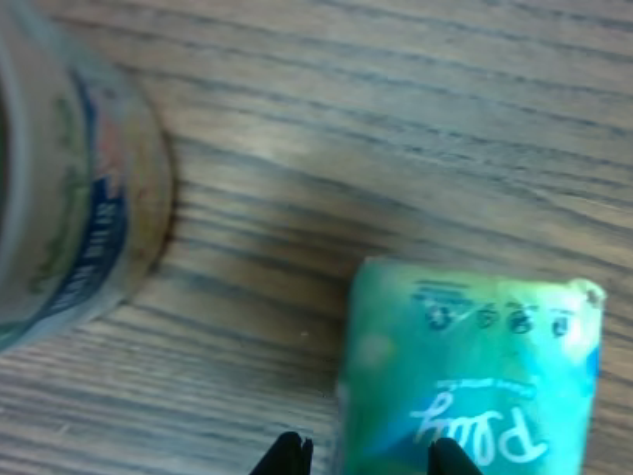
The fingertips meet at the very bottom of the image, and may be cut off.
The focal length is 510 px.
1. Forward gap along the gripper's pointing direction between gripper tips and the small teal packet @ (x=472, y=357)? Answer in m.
0.010 m
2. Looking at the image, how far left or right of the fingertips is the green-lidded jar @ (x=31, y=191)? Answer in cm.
4.4 cm to the left
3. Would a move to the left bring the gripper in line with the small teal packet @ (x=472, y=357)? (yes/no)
no
